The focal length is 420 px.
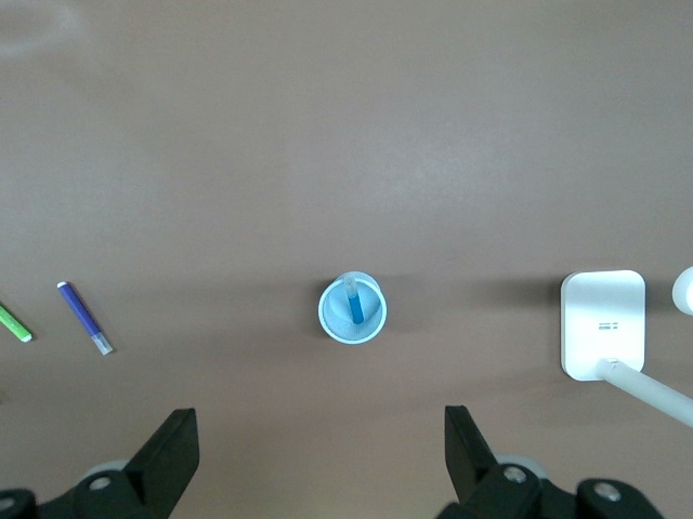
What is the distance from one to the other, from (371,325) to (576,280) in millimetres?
314

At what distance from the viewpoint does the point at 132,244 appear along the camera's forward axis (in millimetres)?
650

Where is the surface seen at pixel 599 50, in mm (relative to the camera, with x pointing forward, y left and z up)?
(592, -357, 302)

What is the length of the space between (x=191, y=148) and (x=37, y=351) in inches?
16.57

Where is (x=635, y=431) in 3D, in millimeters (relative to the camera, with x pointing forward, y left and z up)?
(658, -454, -271)

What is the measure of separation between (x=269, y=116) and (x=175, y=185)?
0.177m

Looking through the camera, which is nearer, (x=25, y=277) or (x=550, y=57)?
(x=550, y=57)

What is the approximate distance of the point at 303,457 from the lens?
683 millimetres

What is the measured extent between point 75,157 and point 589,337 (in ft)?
2.719

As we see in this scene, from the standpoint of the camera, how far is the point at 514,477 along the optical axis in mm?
102

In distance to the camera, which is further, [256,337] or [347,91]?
[256,337]

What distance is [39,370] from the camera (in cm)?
68.1

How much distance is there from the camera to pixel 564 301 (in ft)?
2.049

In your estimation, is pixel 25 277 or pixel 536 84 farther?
pixel 25 277

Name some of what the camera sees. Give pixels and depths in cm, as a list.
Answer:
- slim mid-blue felt-tip marker (354, 304): 62.1 cm

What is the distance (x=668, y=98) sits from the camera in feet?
1.960

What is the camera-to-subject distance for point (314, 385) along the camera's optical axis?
0.667 metres

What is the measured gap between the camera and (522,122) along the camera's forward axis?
1.994ft
